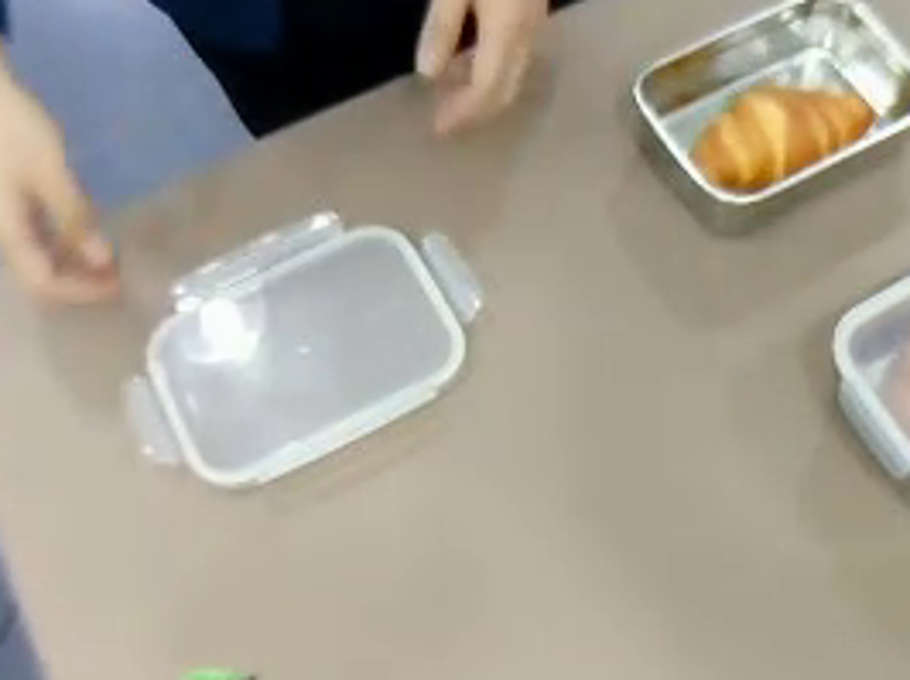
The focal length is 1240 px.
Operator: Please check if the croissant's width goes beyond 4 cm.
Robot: Yes
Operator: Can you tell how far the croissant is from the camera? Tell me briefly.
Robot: The z-distance from the camera to the croissant is 79.9 cm.
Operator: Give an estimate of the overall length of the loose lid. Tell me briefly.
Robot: Judging from the image, the loose lid is about 23.3 cm long.
